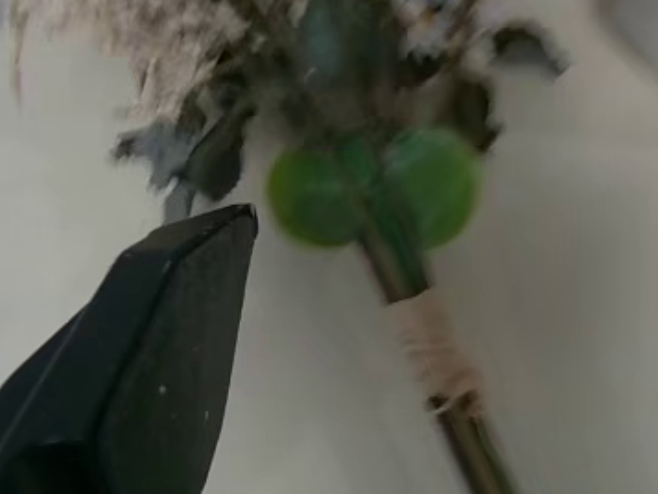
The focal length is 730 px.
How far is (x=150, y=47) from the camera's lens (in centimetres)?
17.7

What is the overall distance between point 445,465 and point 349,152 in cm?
8.0

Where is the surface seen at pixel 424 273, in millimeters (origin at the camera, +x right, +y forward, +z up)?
(25, 186, -7)

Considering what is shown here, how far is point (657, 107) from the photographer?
0.195 m

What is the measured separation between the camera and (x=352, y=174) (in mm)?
170

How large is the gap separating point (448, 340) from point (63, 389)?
13.0cm

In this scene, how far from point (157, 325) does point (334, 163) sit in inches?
4.12

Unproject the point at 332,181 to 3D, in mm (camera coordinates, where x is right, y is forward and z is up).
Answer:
(1, 173, 16)

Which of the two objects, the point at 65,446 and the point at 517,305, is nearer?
the point at 65,446

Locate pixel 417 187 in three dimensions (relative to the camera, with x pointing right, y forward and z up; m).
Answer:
(0.021, 0.169, 0.014)

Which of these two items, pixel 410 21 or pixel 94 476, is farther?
pixel 410 21

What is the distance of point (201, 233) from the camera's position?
88 mm

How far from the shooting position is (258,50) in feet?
0.567

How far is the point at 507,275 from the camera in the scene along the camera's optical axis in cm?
19.2

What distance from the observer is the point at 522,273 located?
0.191 metres

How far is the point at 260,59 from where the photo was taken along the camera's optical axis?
0.174m

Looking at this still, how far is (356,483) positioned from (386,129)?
88 millimetres

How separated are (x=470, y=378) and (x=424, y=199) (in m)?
0.048

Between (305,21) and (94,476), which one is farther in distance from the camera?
(305,21)

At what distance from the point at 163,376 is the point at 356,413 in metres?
0.122

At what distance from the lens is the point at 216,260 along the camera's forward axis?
91 mm
